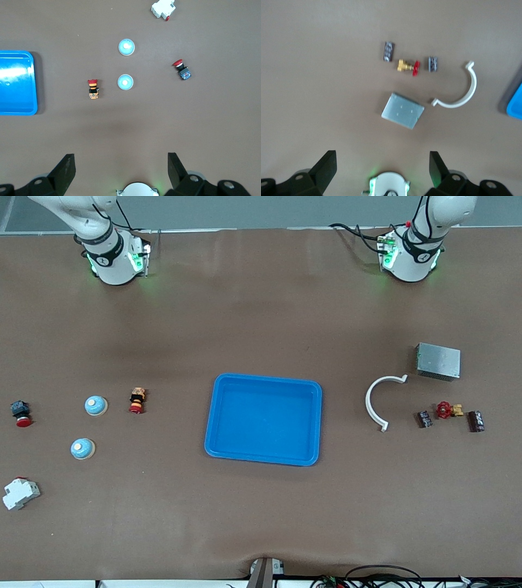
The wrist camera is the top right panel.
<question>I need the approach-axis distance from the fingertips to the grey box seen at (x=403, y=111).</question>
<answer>Around 16.3 in</answer>
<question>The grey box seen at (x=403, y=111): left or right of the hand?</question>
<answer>Right</answer>
